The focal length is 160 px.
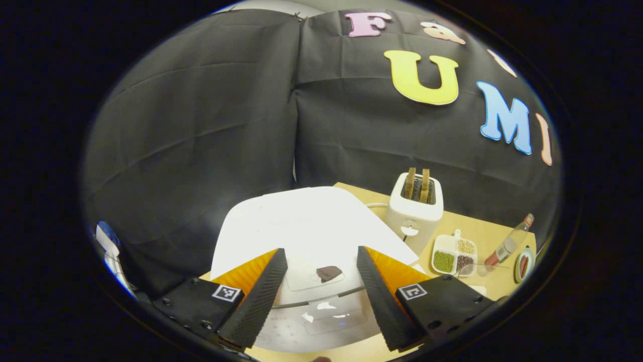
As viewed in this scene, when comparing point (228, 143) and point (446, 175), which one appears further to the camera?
point (228, 143)

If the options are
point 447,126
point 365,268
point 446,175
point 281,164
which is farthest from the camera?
point 281,164

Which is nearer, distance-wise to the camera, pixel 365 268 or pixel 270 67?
pixel 365 268

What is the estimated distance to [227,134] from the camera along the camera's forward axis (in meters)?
0.61

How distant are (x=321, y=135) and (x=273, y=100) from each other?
1.119 feet

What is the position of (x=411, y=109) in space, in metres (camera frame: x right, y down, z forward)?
(0.379, -0.354, 0.534)

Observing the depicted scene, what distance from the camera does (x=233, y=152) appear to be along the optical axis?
656mm

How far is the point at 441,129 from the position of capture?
0.50 metres

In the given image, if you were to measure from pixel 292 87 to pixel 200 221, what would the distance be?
0.95 meters

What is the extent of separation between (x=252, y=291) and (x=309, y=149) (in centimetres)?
88.2

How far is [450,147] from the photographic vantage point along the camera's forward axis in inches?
19.72

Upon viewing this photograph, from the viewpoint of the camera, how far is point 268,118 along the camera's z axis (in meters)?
0.72

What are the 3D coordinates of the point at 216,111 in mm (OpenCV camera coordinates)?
(-466, -360, 524)

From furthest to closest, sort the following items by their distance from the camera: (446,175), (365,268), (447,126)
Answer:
(446,175) > (447,126) > (365,268)

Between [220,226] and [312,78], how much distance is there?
1.02m

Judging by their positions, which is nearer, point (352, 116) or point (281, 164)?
point (352, 116)

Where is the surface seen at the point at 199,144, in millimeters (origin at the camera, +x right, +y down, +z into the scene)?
(-528, -190, 524)

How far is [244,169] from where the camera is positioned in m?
0.72

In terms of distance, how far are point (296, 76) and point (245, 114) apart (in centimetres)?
40.4

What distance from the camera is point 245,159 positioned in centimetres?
71.1

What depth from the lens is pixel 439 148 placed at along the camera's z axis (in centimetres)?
53.3

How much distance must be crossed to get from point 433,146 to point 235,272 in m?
0.75

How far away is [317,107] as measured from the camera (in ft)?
2.48
